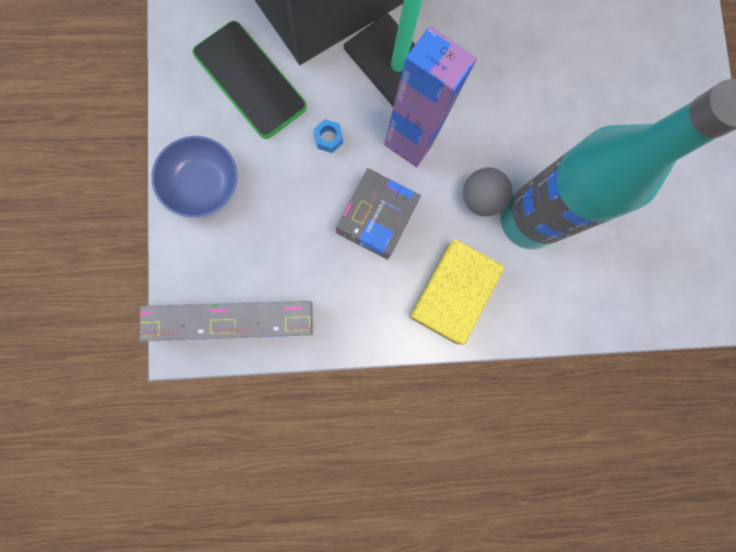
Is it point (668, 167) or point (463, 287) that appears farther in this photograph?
point (463, 287)

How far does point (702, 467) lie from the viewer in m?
1.42

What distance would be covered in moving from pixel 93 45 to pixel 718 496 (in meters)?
2.33

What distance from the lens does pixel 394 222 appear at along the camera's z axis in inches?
21.01

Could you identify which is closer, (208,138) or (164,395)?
(208,138)

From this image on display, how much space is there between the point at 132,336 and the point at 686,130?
139.7 centimetres

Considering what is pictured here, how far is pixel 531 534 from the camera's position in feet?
4.47

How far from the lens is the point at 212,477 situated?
4.343 ft

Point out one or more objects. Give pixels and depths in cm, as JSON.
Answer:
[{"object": "box", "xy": [225, 320], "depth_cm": 50.6}, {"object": "bottle", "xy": [614, 171], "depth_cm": 36.7}, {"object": "sponge", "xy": [456, 293], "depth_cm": 53.4}, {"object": "nut", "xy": [328, 127], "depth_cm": 56.7}]

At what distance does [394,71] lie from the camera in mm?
576

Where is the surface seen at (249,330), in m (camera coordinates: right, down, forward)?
(-0.127, 0.059, 0.506)

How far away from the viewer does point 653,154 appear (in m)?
0.34

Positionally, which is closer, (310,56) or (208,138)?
(208,138)

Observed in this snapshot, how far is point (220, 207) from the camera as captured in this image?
53.5 cm

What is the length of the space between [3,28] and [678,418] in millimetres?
2365

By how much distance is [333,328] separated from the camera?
551 millimetres

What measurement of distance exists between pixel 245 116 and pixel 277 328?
10.24 inches

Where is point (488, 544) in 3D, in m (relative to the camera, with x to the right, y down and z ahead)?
(0.347, 0.769, 1.352)
